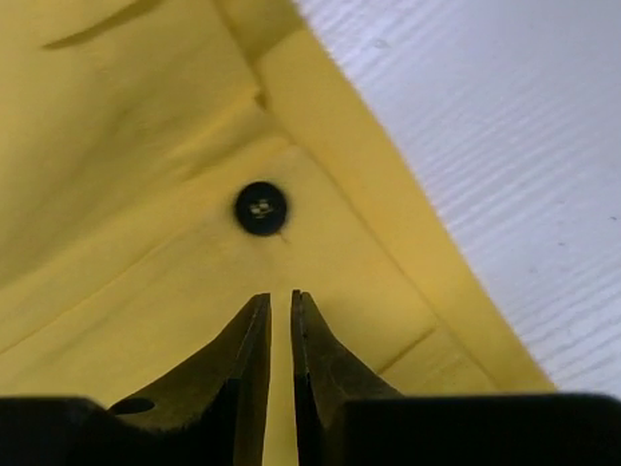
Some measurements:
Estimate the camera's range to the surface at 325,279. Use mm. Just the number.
167
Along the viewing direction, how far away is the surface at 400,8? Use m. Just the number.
0.17
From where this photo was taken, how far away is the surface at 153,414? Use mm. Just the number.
70
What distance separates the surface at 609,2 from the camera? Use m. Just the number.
0.16
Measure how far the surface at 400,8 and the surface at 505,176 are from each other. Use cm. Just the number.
6
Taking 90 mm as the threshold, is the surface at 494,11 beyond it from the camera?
Yes
